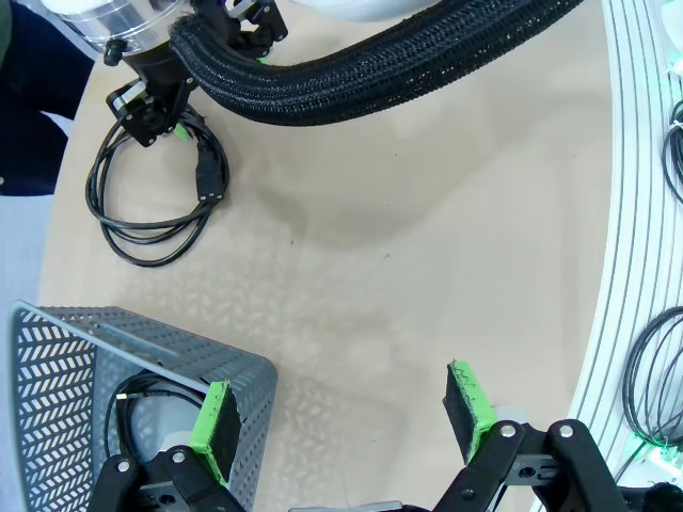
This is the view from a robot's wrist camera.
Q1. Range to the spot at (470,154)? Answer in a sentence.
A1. The estimated depth of the spot at (470,154) from the camera is 323 mm.

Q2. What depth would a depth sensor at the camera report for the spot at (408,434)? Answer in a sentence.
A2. Relative to the camera, the spot at (408,434) sits at a depth of 323 mm.

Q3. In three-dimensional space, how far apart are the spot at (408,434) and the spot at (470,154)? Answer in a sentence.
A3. The vector from the spot at (408,434) to the spot at (470,154) has a length of 259 mm.

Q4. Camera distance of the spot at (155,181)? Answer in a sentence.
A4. The camera is separated from the spot at (155,181) by 352 mm.

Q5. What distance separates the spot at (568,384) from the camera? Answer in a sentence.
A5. From where the picture was taken, the spot at (568,384) is about 309 mm away.

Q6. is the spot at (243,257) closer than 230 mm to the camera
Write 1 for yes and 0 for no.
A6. 0

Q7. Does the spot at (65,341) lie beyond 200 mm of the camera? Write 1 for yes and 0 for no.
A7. 1

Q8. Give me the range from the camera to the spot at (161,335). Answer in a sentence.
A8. Looking through the camera, the spot at (161,335) is about 301 mm away.

